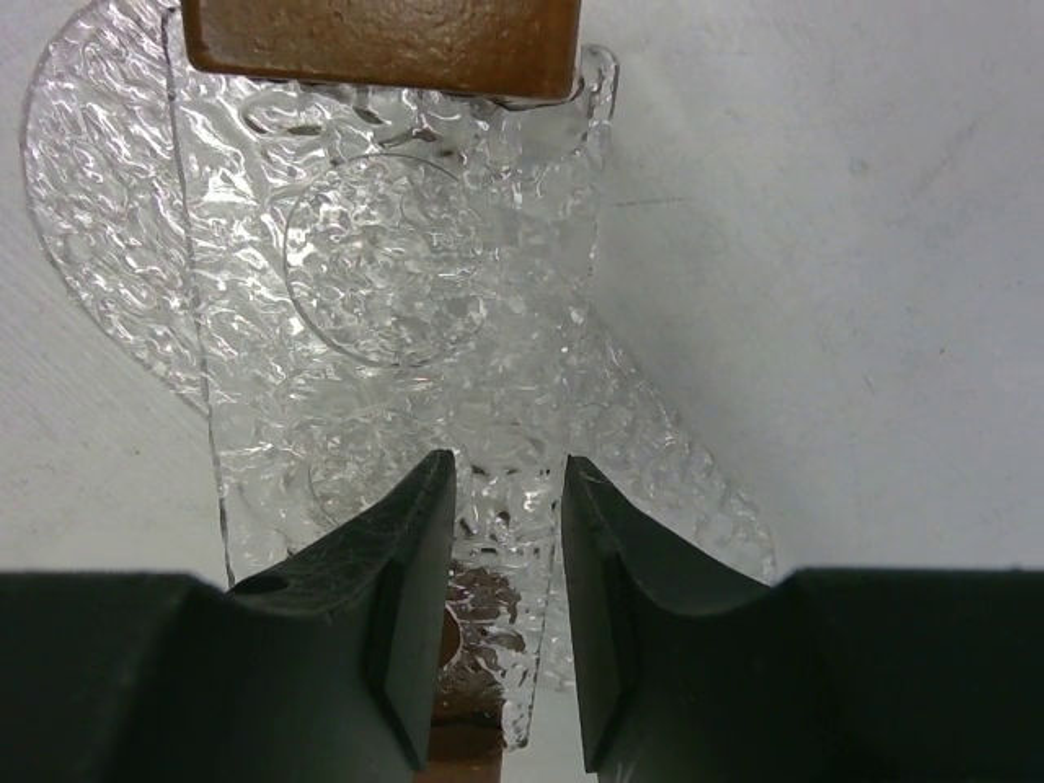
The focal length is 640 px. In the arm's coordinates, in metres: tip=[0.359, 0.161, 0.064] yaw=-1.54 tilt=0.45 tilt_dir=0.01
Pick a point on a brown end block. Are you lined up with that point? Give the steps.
Brown end block: pixel (486, 48)
Spot straight below the gripper: (506, 376)
Offset right in the image ≈ -0.003 m
Offset up in the image ≈ 0.086 m
Image right, in the arm's axes = (cos(yaw), sin(yaw)) = (cos(-1.54), sin(-1.54)) = (0.031, -1.000)
Image up, in the arm's axes = (-sin(yaw), cos(yaw)) = (1.000, 0.031)
Move = offset right × image right + offset up × image up = -0.003 × (0.031, -1.000) + 0.086 × (1.000, 0.031) = (0.086, 0.006) m
Target = tip + move = (0.359, 0.161) + (0.086, 0.006) = (0.445, 0.167) m
Distance to move = √(0.086² + 0.006²) = 0.086 m
Lined up (within 0.02 m)? 0.086 ≥ 0.02, so no
